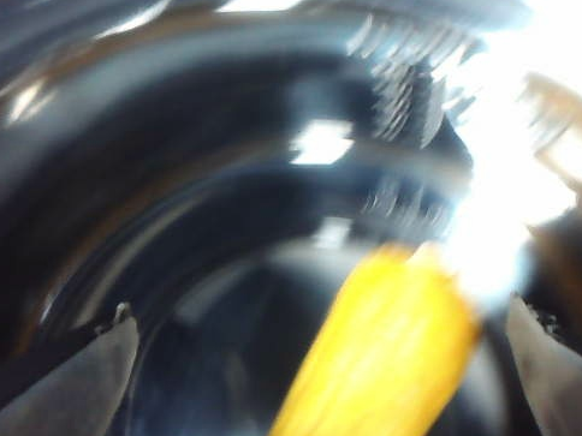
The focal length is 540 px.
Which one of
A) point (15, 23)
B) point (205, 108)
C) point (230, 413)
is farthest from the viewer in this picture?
point (230, 413)

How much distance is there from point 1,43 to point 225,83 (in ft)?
0.172

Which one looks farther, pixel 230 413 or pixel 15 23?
pixel 230 413

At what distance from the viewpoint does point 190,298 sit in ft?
0.628

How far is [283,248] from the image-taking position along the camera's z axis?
19.3 centimetres

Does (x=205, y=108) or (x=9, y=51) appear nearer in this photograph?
(x=9, y=51)

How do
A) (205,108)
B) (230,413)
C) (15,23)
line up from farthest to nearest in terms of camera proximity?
(230,413) > (205,108) > (15,23)

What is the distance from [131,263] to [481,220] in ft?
0.361

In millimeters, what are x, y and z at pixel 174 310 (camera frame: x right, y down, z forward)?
(-40, 32, 190)

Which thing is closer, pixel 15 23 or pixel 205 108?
pixel 15 23

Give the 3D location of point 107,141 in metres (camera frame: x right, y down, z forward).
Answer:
(-0.050, -0.021, 0.151)

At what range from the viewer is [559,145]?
0.133 meters

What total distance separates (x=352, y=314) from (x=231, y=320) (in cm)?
6.5

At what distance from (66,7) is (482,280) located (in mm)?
133

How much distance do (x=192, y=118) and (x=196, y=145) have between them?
11mm

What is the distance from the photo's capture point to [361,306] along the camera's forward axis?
13.6cm

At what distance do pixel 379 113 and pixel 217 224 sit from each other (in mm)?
67

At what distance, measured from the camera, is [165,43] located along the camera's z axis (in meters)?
0.139

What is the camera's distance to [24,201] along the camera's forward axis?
5.77 inches

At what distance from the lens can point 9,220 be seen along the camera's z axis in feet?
0.478

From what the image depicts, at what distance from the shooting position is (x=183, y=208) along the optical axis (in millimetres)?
178

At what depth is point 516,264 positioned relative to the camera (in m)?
0.155

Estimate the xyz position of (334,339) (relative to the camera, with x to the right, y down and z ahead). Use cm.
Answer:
(1.1, 3.1, 13.6)
